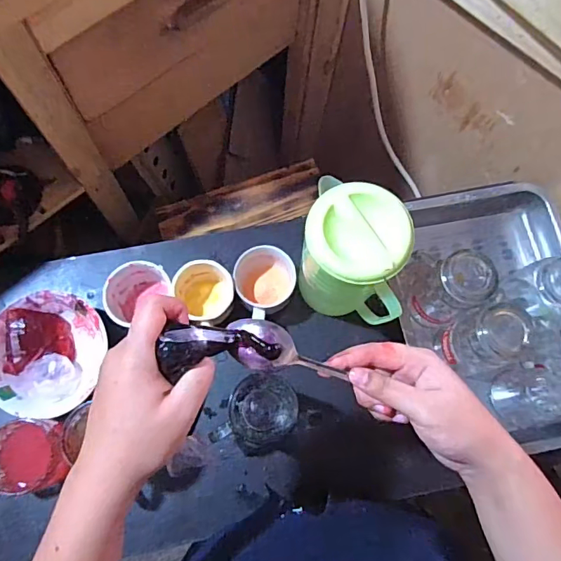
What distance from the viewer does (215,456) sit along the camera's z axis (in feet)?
1.98

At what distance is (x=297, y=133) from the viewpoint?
110.2 cm

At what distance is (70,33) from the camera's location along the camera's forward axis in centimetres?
52.9

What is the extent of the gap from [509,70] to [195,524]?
71.5cm

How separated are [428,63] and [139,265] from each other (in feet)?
1.72

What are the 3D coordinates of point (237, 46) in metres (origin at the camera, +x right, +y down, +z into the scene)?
(-0.073, -0.391, 0.798)

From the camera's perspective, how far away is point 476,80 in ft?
2.27

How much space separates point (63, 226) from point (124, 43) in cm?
43.4

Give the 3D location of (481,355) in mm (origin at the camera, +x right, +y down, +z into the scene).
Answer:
(232, 87, 562)

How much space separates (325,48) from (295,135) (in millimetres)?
261

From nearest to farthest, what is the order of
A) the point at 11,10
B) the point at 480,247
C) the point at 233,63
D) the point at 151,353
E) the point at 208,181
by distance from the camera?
the point at 151,353 < the point at 11,10 < the point at 480,247 < the point at 233,63 < the point at 208,181

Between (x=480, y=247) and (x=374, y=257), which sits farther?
(x=480, y=247)

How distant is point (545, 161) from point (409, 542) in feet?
1.87

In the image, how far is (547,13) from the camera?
52.7 centimetres

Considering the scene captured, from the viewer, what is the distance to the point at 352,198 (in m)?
0.50

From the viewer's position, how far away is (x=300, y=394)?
63.0cm

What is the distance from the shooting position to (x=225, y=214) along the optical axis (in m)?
0.82

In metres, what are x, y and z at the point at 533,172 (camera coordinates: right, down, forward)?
(0.376, -0.160, 0.725)

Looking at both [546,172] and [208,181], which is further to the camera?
[208,181]

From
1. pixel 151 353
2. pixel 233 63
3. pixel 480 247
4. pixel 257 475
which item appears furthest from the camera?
pixel 233 63

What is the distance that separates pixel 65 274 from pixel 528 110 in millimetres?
680

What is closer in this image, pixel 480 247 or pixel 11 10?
pixel 11 10

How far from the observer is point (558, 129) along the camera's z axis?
65.4 centimetres
